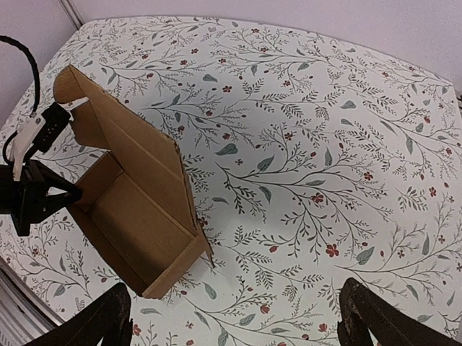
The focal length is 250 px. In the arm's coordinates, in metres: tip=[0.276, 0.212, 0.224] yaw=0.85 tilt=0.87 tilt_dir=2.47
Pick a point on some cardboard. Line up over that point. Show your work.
Cardboard: at (135, 213)
Where the gripper would land: (246, 284)
Error right in the image ≈ -0.152 m
Error up in the image ≈ 0.096 m
Image right, in the arm's axes = (cos(yaw), sin(yaw)) = (cos(0.85), sin(0.85)) = (0.660, 0.751)
Image up, in the arm's axes = (-sin(yaw), cos(yaw)) = (-0.751, 0.660)
Move = error right · image right + error up · image up = -0.152 · (0.660, 0.751) + 0.096 · (-0.751, 0.660) = (-0.172, -0.051) m
Goal = tip + move = (0.276, 0.212) + (-0.172, -0.051) = (0.104, 0.161) m
Distance to move = √((-0.172)² + (-0.051)²) = 0.179 m
Lined up already (within 0.02 m)? 0.179 ≥ 0.02, so no
